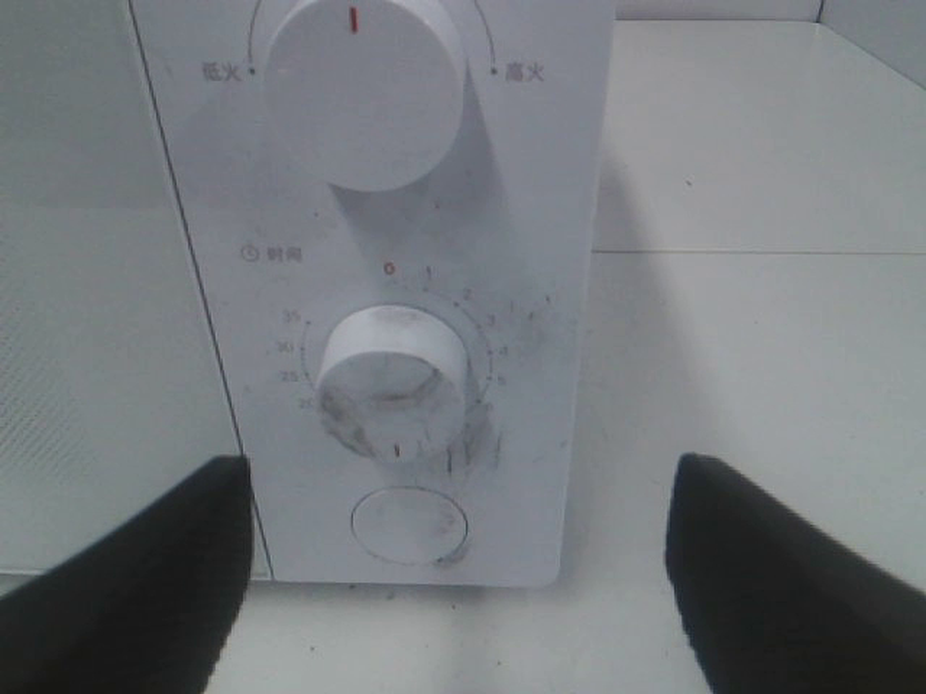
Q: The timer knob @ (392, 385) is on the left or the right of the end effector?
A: left
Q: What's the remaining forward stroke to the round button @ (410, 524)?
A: 8.2 centimetres
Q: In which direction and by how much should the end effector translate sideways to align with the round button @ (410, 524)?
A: left by 1.4 centimetres
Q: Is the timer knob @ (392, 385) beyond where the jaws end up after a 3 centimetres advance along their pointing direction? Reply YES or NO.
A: YES
